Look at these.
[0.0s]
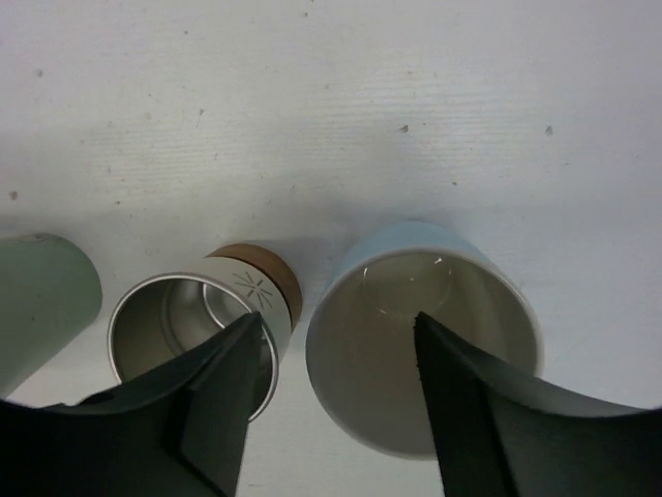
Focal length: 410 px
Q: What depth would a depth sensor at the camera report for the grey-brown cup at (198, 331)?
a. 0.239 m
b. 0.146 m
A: a. 0.239 m
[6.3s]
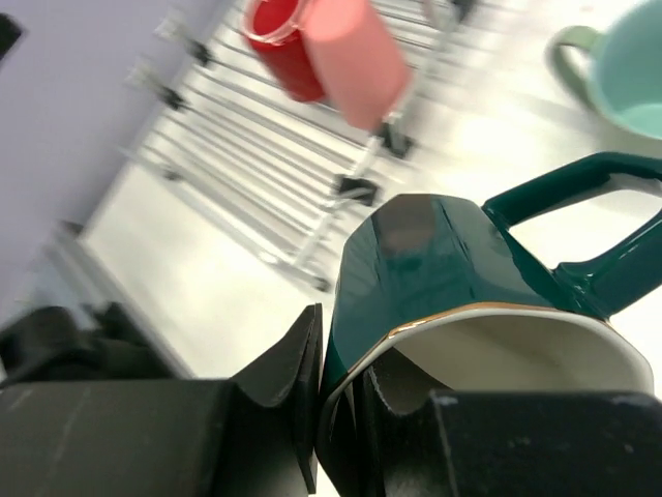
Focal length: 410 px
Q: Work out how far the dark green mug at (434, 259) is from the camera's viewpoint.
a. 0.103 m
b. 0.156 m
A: a. 0.103 m
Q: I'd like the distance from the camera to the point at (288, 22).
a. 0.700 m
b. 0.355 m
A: b. 0.355 m
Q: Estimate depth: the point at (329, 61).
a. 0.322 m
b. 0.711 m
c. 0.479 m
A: a. 0.322 m
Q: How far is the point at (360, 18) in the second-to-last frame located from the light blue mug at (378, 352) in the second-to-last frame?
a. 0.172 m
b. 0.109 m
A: a. 0.172 m
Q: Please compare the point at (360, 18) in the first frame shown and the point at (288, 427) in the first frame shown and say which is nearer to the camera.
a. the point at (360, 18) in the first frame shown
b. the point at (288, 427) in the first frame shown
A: a. the point at (360, 18) in the first frame shown
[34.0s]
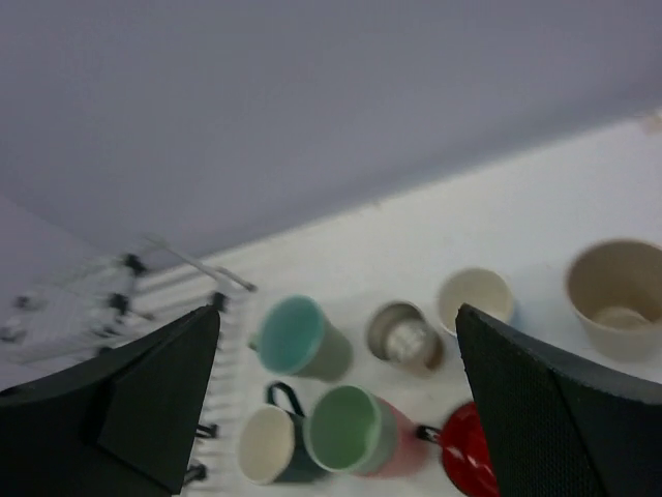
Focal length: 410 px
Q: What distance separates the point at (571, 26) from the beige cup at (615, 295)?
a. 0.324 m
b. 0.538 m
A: a. 0.324 m
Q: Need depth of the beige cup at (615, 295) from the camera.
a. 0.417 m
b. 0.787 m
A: a. 0.417 m
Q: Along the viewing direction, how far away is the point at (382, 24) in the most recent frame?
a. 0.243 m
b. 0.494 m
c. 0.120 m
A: b. 0.494 m
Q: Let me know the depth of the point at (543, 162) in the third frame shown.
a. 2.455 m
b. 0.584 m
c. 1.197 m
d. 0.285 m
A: b. 0.584 m
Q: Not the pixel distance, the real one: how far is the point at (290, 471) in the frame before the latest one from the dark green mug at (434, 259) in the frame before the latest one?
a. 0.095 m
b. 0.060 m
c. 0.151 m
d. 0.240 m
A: b. 0.060 m
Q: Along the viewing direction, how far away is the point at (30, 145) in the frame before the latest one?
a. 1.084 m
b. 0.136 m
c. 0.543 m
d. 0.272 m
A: c. 0.543 m
